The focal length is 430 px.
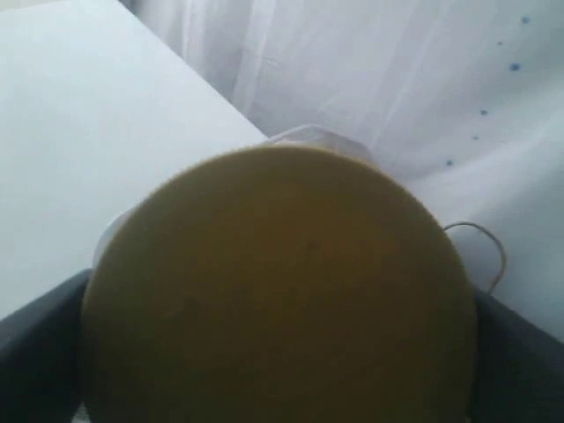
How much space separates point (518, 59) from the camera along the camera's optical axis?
0.564 meters

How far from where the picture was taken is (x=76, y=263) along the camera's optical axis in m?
0.589

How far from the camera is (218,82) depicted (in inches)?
39.86

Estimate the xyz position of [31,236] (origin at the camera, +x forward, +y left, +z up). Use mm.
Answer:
(592, 337, -60)

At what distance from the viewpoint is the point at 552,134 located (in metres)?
0.590

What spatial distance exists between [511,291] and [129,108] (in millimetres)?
771

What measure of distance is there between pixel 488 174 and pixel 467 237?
0.131 m

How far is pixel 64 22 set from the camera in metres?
0.878

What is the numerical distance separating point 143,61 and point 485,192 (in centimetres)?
72.2

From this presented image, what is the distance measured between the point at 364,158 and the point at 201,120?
1.076 feet

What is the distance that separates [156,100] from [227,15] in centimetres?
22.6

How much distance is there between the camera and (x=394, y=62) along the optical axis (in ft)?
2.270

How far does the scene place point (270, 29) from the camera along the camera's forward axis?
83.4 cm

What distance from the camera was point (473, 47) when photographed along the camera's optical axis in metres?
0.595

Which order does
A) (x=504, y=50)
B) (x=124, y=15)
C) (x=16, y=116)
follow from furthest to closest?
(x=124, y=15), (x=16, y=116), (x=504, y=50)

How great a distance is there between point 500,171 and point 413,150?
146mm

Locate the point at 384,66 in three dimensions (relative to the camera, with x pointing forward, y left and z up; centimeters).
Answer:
(71.0, -16.8, 20.5)

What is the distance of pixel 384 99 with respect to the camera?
2.457ft

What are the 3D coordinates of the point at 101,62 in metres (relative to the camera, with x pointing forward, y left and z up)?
(0.882, 0.361, 0.262)

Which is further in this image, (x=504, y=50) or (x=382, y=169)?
(x=382, y=169)

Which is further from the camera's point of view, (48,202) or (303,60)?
(303,60)

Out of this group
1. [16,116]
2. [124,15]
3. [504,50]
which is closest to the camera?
[504,50]

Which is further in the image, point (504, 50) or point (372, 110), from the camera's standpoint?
point (372, 110)
